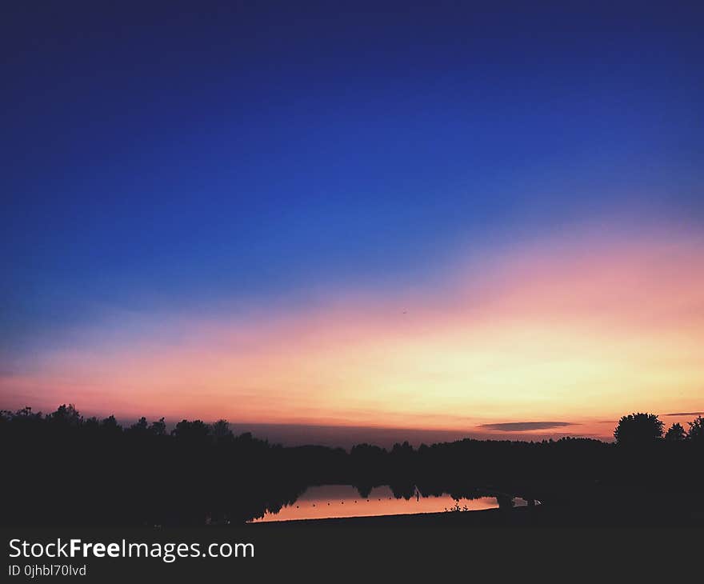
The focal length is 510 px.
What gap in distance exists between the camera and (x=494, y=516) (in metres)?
21.6

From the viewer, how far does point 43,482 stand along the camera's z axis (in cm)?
7288

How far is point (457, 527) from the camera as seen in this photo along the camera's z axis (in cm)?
1781

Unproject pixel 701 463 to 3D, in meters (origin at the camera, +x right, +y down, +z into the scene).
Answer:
(36.62, 17.99, 53.62)

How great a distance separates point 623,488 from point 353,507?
5054 centimetres

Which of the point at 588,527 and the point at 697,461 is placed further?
the point at 697,461

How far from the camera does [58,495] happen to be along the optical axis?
230 feet

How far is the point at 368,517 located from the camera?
67.2 ft

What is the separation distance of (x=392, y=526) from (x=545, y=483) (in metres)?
33.2

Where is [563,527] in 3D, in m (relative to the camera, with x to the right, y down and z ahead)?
(7.76, 8.64, 18.75)
